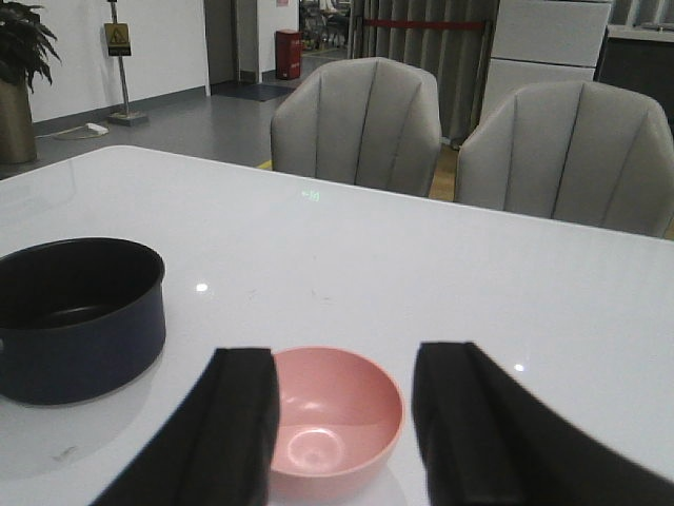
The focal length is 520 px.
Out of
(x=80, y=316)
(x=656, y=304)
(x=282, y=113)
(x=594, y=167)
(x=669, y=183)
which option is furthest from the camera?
(x=282, y=113)

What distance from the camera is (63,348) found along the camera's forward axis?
42.1 cm

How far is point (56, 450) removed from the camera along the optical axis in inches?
16.14

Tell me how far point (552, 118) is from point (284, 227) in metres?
0.79

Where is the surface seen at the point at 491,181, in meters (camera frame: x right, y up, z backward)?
(0.382, 0.143, -1.263)

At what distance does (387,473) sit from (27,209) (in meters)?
0.71

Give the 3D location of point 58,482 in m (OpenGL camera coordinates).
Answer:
(-0.203, -0.177, -0.385)

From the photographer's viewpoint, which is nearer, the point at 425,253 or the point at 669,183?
the point at 425,253

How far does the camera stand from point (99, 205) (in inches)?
33.57

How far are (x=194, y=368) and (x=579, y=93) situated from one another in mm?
1136

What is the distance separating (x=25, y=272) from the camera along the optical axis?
52.2cm

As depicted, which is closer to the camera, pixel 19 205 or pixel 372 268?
pixel 372 268

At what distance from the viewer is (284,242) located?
75.6 cm

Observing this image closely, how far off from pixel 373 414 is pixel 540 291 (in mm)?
342

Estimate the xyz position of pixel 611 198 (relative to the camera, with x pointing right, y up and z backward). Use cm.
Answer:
(63.4, 9.6, -119.5)

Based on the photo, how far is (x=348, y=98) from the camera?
1451 millimetres

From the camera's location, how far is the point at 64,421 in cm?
43.7

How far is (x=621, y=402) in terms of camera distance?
1.596ft

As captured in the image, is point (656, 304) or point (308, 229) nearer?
point (656, 304)

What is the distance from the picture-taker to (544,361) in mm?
535

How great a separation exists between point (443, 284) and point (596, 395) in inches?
8.81

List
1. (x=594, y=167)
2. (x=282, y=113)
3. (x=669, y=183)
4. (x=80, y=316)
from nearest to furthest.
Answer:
(x=80, y=316), (x=669, y=183), (x=594, y=167), (x=282, y=113)
